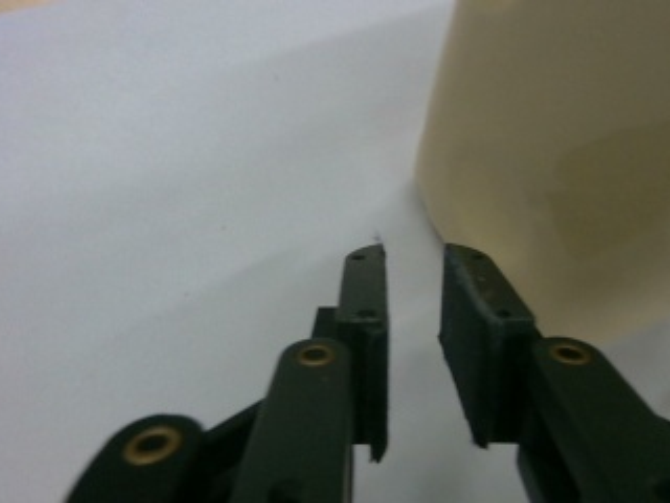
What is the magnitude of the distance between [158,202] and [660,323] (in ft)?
0.586

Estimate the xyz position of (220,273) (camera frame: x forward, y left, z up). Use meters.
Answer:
(0.152, 0.037, -0.007)

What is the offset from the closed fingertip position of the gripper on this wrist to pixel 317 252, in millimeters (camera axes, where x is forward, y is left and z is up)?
(44, 26, 7)

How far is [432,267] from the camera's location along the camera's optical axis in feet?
0.505

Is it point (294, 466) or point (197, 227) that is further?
point (197, 227)

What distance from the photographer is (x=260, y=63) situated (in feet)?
0.638

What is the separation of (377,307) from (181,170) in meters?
0.116

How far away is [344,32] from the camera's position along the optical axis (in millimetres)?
205

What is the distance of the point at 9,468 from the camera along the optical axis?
0.416 feet

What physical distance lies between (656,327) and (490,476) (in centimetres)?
7.8

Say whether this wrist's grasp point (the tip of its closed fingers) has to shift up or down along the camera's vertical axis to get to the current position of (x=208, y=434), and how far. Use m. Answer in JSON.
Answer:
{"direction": "down", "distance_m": 0.018}

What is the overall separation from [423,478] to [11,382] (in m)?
0.120

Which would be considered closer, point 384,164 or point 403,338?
point 403,338

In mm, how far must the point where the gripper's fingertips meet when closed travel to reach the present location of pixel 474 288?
28

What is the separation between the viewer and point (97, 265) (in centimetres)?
15.3

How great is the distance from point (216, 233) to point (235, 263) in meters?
0.013

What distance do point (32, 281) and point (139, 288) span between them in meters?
0.033

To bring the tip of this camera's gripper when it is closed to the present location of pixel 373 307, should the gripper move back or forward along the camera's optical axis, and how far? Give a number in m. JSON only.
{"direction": "back", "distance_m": 0.031}

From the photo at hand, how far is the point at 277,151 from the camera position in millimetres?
174

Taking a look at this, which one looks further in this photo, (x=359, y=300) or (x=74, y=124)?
(x=74, y=124)

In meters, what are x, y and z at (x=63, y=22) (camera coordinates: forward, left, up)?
(0.202, 0.114, 0.097)

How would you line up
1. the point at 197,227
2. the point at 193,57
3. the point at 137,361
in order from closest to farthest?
the point at 137,361
the point at 197,227
the point at 193,57

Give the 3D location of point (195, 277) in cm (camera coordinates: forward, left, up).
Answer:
(15.1, 4.4, -0.8)

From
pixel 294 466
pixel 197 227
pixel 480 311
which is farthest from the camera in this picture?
pixel 197 227

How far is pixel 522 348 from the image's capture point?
0.073 m

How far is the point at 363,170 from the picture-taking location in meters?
0.171

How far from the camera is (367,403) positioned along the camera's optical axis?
76 millimetres
